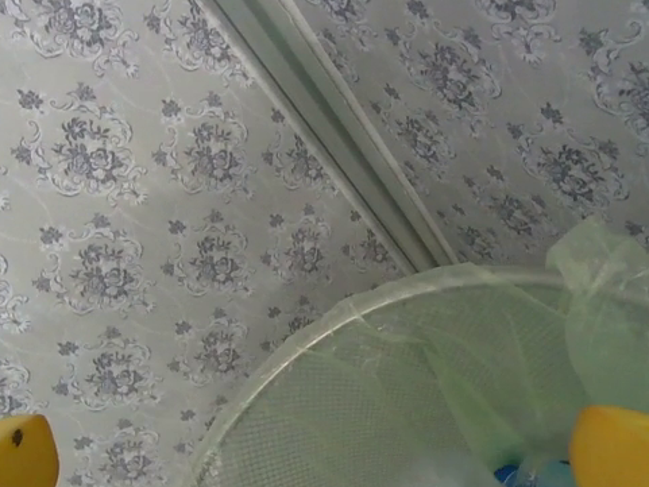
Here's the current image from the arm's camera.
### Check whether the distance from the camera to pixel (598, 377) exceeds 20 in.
No

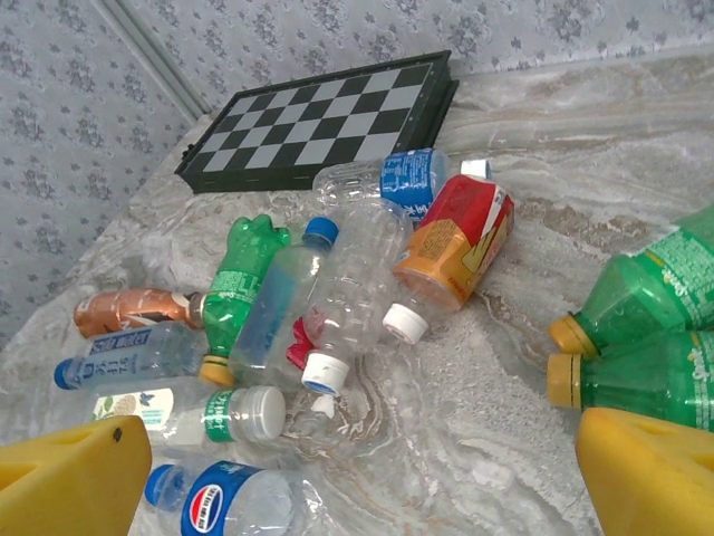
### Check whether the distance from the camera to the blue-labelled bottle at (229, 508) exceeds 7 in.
Yes

